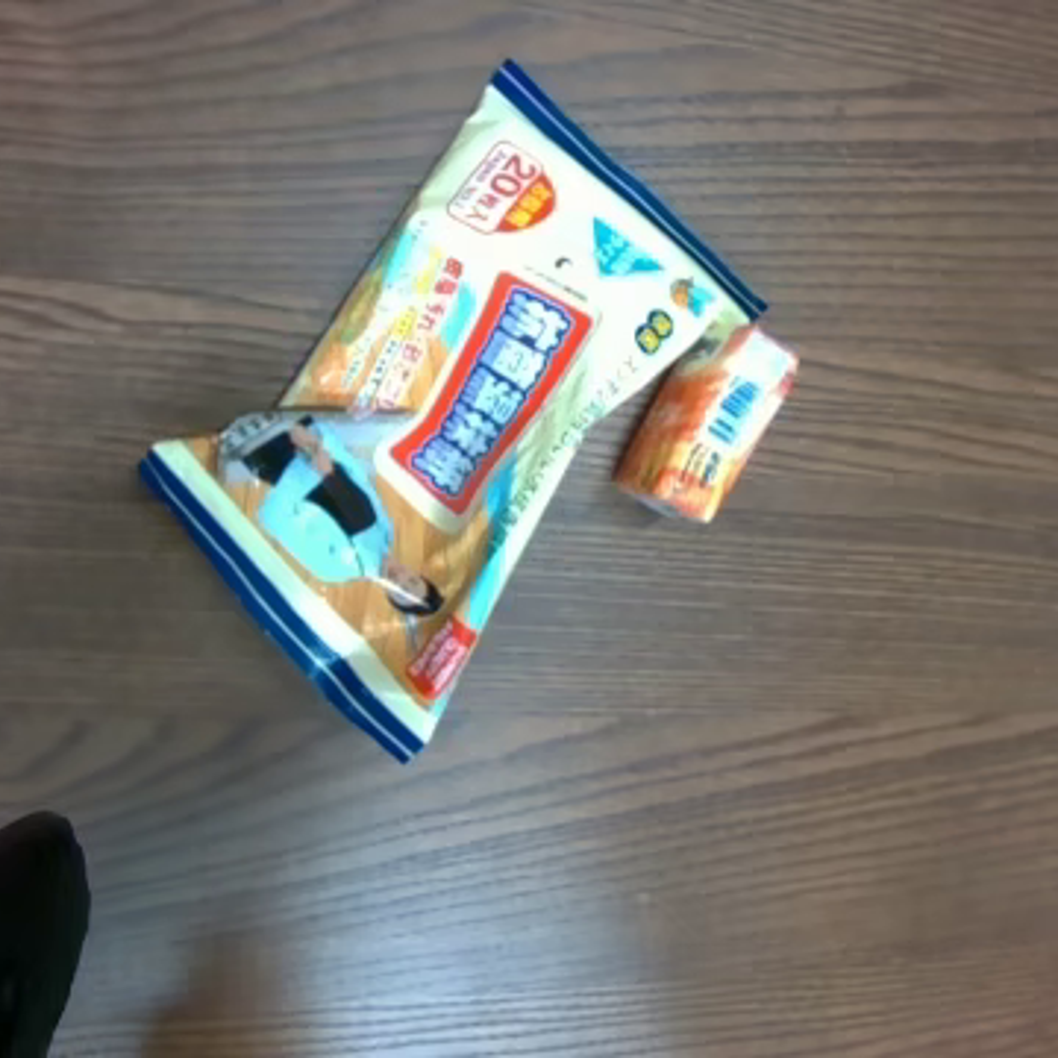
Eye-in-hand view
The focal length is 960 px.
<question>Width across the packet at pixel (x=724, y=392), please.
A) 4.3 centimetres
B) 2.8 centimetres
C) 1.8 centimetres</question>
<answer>A)</answer>
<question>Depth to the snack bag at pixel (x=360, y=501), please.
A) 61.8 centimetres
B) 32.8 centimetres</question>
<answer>B)</answer>
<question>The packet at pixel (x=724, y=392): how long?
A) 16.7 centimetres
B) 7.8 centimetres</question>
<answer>B)</answer>
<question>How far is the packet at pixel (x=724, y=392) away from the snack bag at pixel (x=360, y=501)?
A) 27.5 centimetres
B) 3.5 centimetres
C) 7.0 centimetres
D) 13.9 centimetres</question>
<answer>D)</answer>
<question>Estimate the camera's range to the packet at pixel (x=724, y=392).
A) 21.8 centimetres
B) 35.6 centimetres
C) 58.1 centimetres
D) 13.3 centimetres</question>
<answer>B)</answer>
